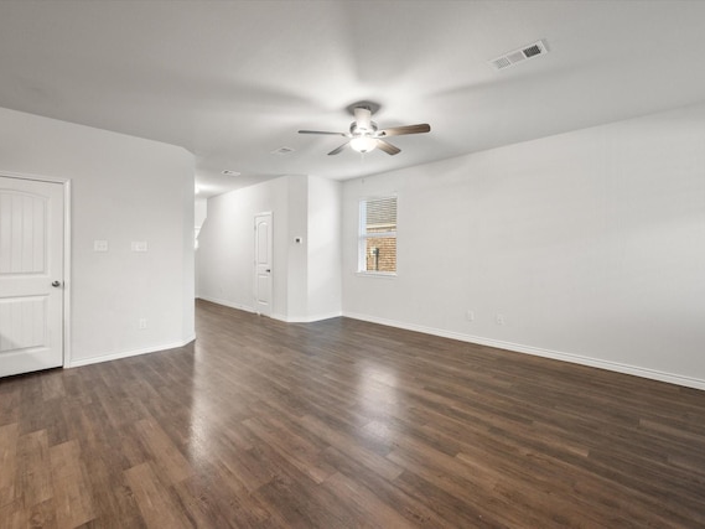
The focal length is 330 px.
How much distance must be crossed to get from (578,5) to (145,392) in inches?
166

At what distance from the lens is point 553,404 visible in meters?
2.89

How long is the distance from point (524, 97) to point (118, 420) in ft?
14.1

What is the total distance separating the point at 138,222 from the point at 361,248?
3.66m

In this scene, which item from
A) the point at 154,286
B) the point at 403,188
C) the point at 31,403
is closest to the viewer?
the point at 31,403

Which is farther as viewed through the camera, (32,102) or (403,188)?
(403,188)

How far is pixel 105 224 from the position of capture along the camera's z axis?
371 centimetres

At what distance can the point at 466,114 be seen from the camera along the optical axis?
3.41 metres

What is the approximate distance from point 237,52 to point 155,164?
8.02 feet

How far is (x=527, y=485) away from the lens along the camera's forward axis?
6.15 ft

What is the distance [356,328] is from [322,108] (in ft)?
11.5

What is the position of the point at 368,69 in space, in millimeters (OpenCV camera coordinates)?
(117, -1477, 2534)

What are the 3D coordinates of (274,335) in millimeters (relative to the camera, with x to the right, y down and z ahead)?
(-1202, 1078, 5041)

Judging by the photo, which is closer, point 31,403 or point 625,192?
point 31,403

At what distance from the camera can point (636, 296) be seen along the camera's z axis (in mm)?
3609

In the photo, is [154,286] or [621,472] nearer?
[621,472]

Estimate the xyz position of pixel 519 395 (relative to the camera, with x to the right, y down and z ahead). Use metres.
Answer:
(1.49, 1.18, 3.04)

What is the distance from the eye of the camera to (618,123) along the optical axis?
366cm

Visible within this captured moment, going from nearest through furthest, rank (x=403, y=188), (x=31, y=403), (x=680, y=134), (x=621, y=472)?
(x=621, y=472) → (x=31, y=403) → (x=680, y=134) → (x=403, y=188)

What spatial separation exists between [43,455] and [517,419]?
3.25 metres

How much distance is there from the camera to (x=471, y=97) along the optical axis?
303 cm

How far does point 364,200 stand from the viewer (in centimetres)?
620

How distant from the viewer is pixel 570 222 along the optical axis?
400 centimetres
